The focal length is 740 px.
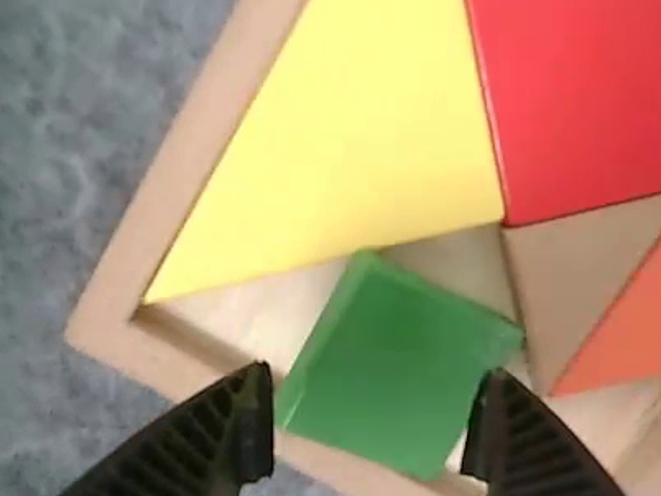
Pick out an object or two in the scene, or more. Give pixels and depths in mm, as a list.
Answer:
- tray (168, 214): 143 mm
- yellow triangle (349, 124): 136 mm
- green square (397, 362): 142 mm

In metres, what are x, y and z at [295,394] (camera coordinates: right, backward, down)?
(-0.007, -0.145, 0.029)

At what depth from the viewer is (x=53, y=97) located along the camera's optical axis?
0.469ft

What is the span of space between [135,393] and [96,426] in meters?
0.011

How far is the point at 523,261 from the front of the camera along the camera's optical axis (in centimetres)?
13.9

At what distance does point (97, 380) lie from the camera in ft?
0.504

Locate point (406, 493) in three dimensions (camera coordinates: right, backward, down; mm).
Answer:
(16, -149, 50)

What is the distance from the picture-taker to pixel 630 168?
0.134 meters

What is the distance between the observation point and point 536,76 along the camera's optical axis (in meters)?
0.132

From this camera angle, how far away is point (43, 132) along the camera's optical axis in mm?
144

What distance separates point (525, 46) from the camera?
131 millimetres

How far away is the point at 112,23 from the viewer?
0.140m

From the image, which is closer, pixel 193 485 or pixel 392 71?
pixel 193 485

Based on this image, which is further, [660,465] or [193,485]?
[660,465]

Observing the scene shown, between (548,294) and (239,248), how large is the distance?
0.059 metres

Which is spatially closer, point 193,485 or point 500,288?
point 193,485

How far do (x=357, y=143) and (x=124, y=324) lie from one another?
5.8cm

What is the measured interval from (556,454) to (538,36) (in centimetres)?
7.1
